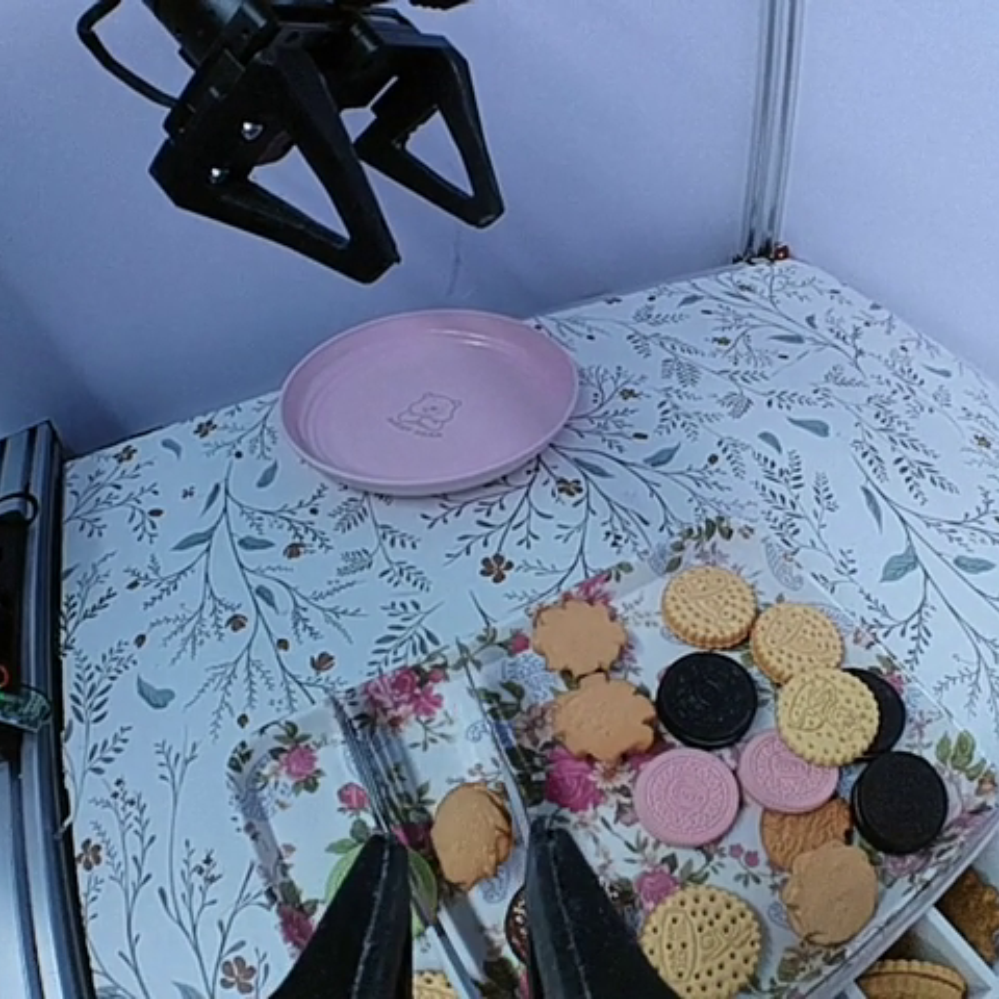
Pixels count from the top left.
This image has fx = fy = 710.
(1) Under 14 cm from my fingertips to the tan flower-shaped cookie at (604, 719)?
Solution: No
(2) Left of the end effector or right of it, where's the pink plate at (419, 404)?
Solution: Left
(3) In the direction the gripper is pointing, how far off is the pink plate at (419, 404)? No need to be exact.
Solution: 40 cm
